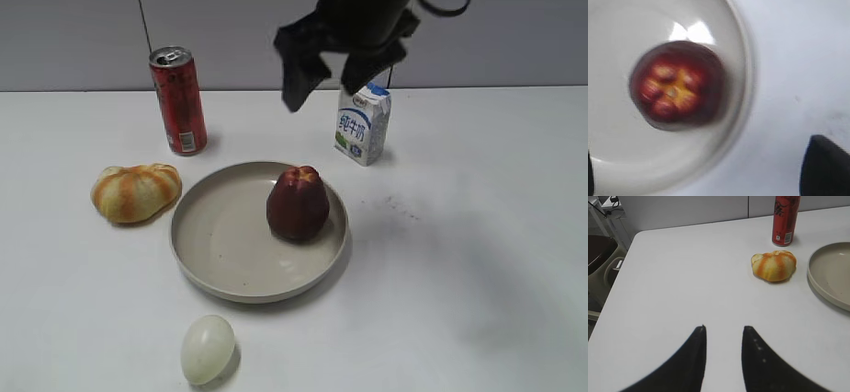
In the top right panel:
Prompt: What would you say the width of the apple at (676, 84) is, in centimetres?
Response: It's about 7 cm across.

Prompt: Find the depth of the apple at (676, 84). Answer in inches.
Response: The camera is 10 in from the apple at (676, 84).

